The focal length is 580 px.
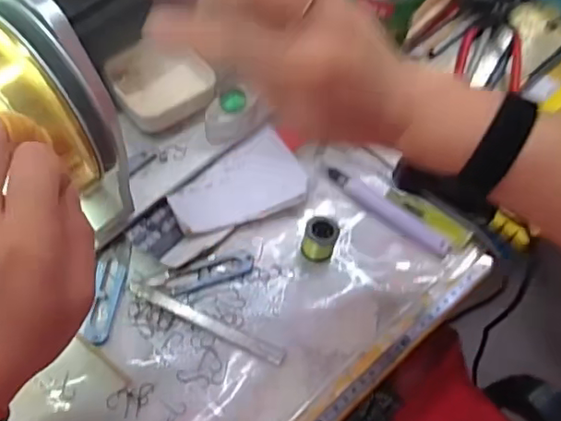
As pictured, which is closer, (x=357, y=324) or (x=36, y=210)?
(x=36, y=210)

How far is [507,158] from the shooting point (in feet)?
1.09

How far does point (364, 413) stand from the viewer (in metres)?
0.55

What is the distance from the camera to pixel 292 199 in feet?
1.64

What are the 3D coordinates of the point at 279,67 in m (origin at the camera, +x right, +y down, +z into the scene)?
(-0.001, -0.072, 0.306)

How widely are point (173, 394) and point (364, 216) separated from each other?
220mm

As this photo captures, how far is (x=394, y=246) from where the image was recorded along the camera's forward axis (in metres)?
0.50

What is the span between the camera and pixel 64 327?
0.27m

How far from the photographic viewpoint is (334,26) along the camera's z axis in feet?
0.97

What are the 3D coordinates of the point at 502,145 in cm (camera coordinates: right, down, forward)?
(11.9, -3.4, 33.3)

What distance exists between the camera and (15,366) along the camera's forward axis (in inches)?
10.26

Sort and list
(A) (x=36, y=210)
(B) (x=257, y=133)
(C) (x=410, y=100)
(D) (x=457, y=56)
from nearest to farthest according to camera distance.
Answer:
(A) (x=36, y=210) → (C) (x=410, y=100) → (B) (x=257, y=133) → (D) (x=457, y=56)

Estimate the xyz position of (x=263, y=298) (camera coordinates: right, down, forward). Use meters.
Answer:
(-0.014, 0.071, 0.465)

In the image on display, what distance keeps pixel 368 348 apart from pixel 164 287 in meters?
0.17

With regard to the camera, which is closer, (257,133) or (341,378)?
(341,378)

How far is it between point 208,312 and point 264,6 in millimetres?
247

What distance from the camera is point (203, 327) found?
0.45 meters

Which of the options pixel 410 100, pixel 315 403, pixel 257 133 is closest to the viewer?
pixel 410 100

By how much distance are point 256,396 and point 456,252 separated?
0.21m

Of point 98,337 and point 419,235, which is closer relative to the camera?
point 98,337

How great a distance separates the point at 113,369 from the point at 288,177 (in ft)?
0.71

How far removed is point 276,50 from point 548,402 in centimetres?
44.3

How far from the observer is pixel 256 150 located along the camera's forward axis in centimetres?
52.4
